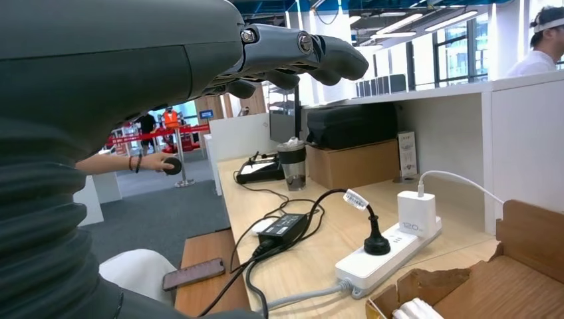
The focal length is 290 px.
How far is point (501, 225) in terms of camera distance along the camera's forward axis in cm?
28.2

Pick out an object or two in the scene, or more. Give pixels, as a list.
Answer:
- power strip (389,255)

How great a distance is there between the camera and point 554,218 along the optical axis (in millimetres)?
234

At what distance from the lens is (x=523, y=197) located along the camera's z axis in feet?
1.529
